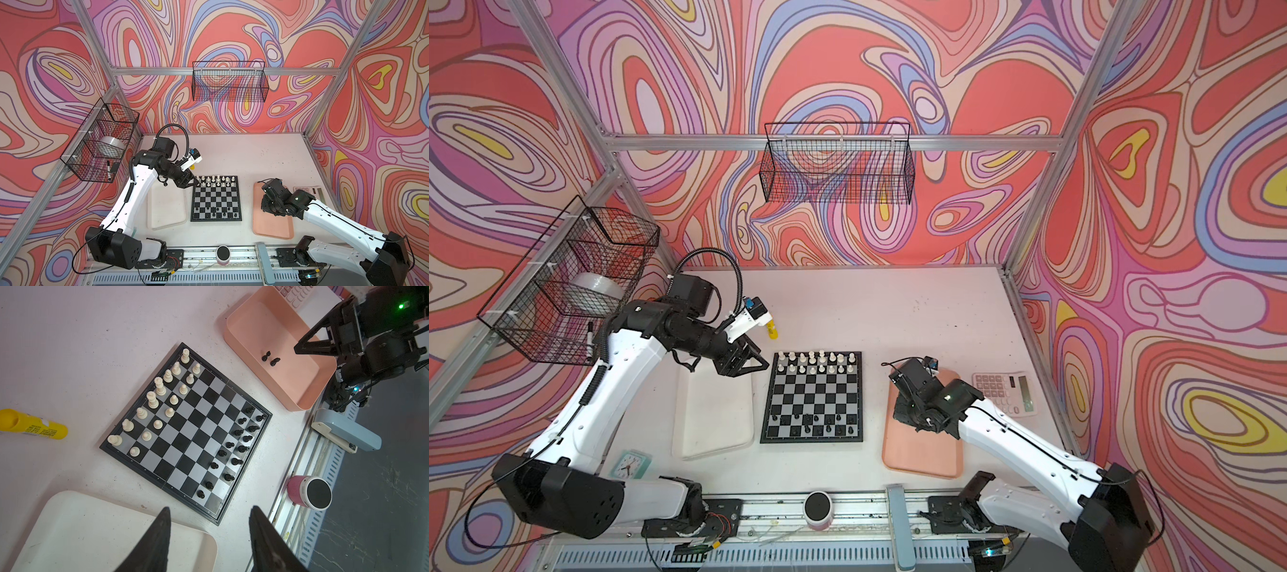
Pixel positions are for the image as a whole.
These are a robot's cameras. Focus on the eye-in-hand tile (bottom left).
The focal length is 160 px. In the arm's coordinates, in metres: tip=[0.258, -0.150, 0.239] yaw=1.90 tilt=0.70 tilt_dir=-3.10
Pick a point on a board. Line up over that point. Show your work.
Board: at (189, 434)
Going straight down, the gripper lands at: (181, 480)
Gap right in the image ≈ 0.014 m
Gap up in the image ≈ 0.080 m
Image right, in the arm's axes = (cos(yaw), sin(yaw)) = (cos(1.90), sin(1.90)) = (-0.323, 0.946)
Image up, in the arm's axes = (-sin(yaw), cos(yaw)) = (-0.946, -0.323)
Move = gap right × image right + gap up × image up = 0.014 × (-0.323, 0.946) + 0.080 × (-0.946, -0.323) = (-0.080, -0.013) m
New position = tip + move = (0.258, -0.150) + (-0.080, -0.013) = (0.178, -0.163) m
Length of the move = √((-0.080)² + (-0.013)²) = 0.081 m
Lined up before moving (within 0.02 m)? 0.081 ≥ 0.02, so no
